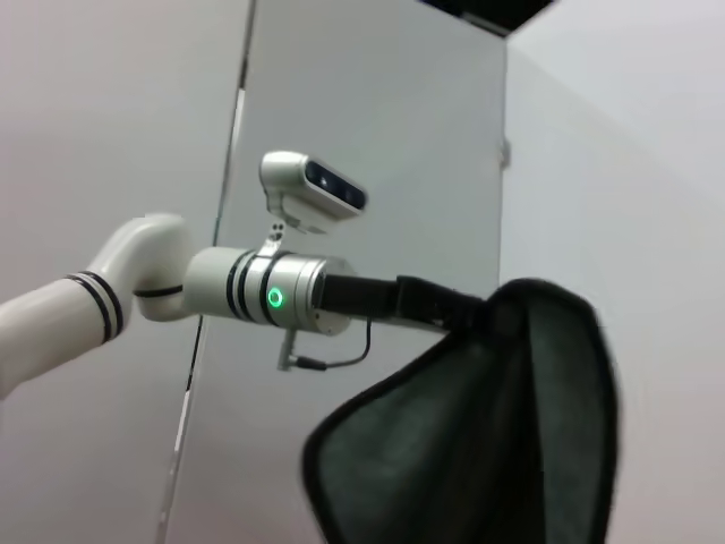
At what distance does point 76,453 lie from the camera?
0.678m

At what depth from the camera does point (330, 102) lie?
89.1cm

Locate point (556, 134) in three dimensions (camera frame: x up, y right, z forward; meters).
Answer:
(0.184, 0.246, 0.908)

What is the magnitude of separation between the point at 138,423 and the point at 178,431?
41 millimetres

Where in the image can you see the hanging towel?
(475,441)

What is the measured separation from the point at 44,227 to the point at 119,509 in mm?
300

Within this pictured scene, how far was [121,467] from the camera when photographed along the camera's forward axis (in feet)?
2.262

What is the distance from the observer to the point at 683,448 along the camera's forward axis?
26.37 inches

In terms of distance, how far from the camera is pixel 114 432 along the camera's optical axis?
69.8cm

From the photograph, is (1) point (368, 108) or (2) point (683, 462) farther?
(1) point (368, 108)

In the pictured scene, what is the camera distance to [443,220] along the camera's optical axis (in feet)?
3.053

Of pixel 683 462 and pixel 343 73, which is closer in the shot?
pixel 683 462

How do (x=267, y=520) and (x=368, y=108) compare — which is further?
(x=368, y=108)

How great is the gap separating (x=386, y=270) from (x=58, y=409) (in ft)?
1.332

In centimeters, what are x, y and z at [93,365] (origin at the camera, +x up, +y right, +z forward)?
(-9.5, -28.5, 71.2)

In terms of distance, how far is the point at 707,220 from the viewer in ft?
2.262

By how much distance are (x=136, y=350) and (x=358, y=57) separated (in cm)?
47.9

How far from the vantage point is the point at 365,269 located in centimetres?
86.4
